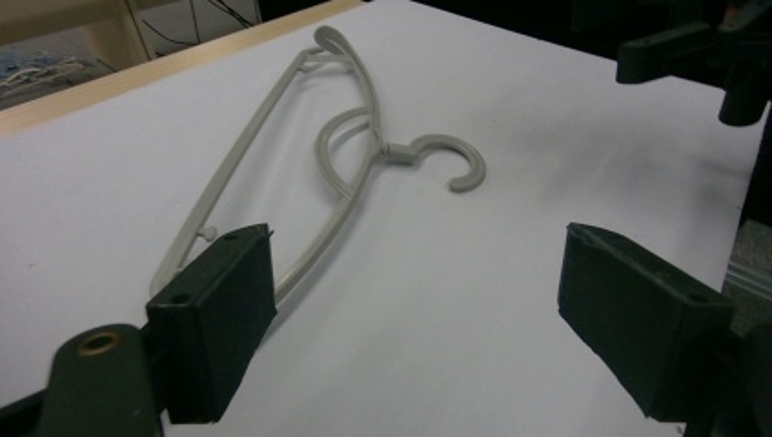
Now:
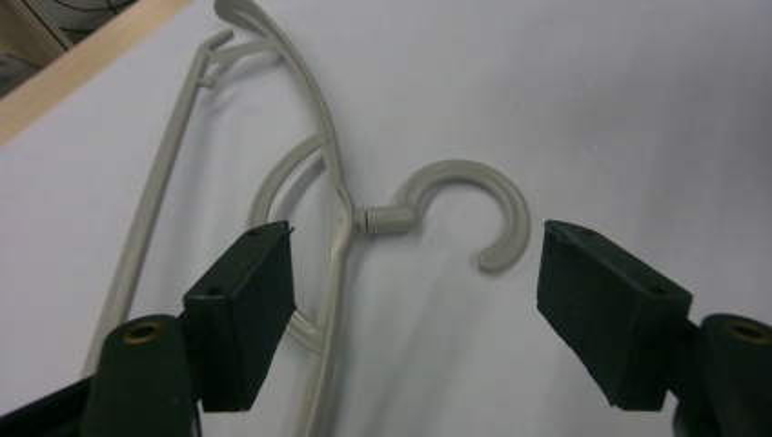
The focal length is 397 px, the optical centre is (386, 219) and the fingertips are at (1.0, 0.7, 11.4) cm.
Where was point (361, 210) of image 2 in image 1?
[386, 143]
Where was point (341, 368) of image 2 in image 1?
[354, 215]
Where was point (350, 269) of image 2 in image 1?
[371, 175]
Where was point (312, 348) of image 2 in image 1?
[341, 193]
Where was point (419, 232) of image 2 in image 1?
[418, 167]
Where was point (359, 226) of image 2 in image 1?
[383, 151]
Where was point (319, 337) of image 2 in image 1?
[347, 189]
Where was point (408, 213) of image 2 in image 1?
[414, 151]
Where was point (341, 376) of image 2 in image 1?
[353, 216]
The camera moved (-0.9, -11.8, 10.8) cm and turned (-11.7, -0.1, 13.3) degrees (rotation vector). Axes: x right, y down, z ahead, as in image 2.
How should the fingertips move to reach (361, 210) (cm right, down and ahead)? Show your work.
In image 1: (386, 143)
Lens distortion: small
With the camera's turn undone = (386, 143) rotated by (11.7, 0.1, -13.3) degrees = (358, 57)
Parallax in y = 57 - 210 = -153 px
Pixels from centre = 57 - 219 = -162 px
Depth = (focal length * move down - pixels from centre * move ahead) / parallax = (397 * (-11.8) - (-162) * 10.8) / (-153) = (-4684.6 - (-1749.6)) / (-153) = -2935 / (-153) = 19.2 cm
Right of the camera = (x - centre x) * depth / focal length = (361 - 386) * 19.2 / 397 = -1.2 cm
Down from the camera = (y - centre y) * depth / focal length = (210 - 219) * 19.2 / 397 = -0.4 cm
From the fingertips = (right, down, depth) - fingertips = (-1.2, -0.4, 19.2) - (1.0, 0.7, 11.4) = (-2.2, -1.1, 7.8) cm
Would closing now pinch that exact spot? no
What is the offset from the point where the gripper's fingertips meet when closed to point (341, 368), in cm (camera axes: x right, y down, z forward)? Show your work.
In image 1: (354, 215)
Lens distortion: small
With the camera's turn undone = (354, 215) rotated by (11.7, 0.1, -13.3) degrees = (344, 141)
Parallax in y = 141 - 368 = -227 px
Pixels from centre = 141 - 219 = -78 px
Depth = (focal length * move down - pixels from centre * move ahead) / parallax = (397 * (-11.8) - (-78) * 10.8) / (-227) = (-4684.6 - (-842.4)) / (-227) = -3842.2 / (-227) = 16.9 cm
Right of the camera = (x - centre x) * depth / focal length = (341 - 386) * 16.9 / 397 = -1.9 cm
Down from the camera = (y - centre y) * depth / focal length = (368 - 219) * 16.9 / 397 = 6.3 cm
From the fingertips = (right, down, depth) - fingertips = (-1.9, 6.3, 16.9) - (1.0, 0.7, 11.4) = (-2.9, 5.6, 5.5) cm
Would closing now pinch that exact spot? no
